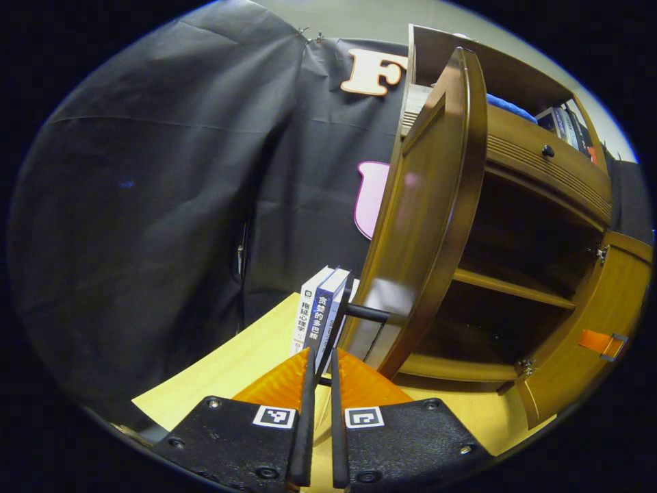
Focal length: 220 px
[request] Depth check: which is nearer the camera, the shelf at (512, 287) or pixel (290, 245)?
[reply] the shelf at (512, 287)
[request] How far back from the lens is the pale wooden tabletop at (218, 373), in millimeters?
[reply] approx. 350 millimeters
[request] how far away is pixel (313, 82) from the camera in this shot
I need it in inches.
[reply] approx. 23.6 inches
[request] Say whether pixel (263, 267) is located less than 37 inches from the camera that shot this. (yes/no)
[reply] yes
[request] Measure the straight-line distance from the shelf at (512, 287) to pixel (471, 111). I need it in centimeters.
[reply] approx. 38.1 centimeters
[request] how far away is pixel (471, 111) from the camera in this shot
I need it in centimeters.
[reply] approx. 8.3 centimeters
